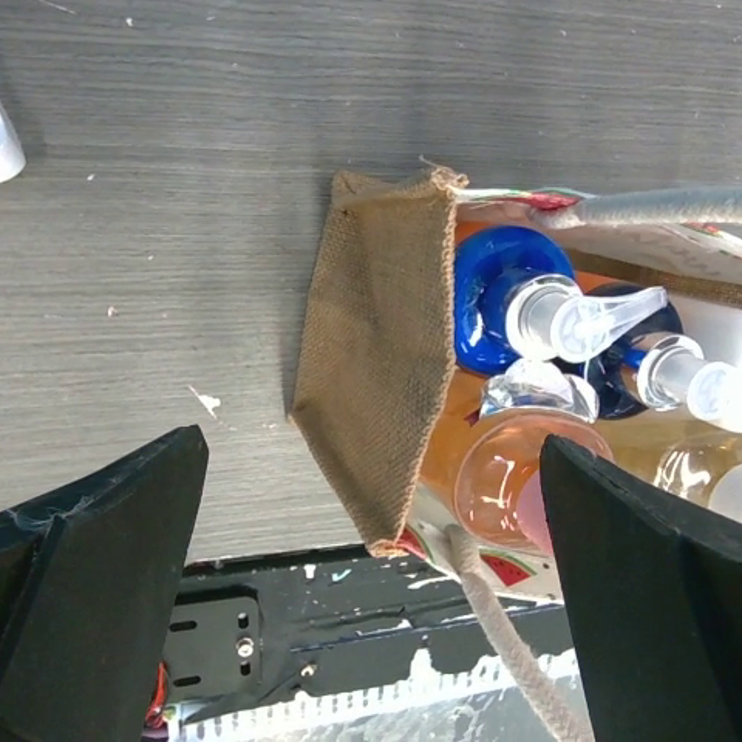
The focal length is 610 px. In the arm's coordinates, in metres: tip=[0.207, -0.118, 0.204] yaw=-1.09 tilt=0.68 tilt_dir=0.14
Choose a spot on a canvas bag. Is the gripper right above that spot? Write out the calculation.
Canvas bag: at (377, 359)
Spot straight below the gripper: (280, 319)
Offset right in the picture ≈ 0.030 m
Offset up in the picture ≈ -0.003 m
Picture right, in the arm's axes = (cos(yaw), sin(yaw)) = (cos(-1.09), sin(-1.09)) = (0.462, -0.887)
Picture up, in the arm's axes = (-sin(yaw), cos(yaw)) = (0.887, 0.462)
Move = offset right × picture right + offset up × picture up = 0.030 × (0.462, -0.887) + (-0.003) × (0.887, 0.462) = (0.011, -0.028) m
New position = tip + move = (0.207, -0.118) + (0.011, -0.028) = (0.218, -0.146) m
Length of the move = √(0.011² + (-0.028)²) = 0.030 m
Lined up (within 0.02 m)? 0.030 ≥ 0.02, so no
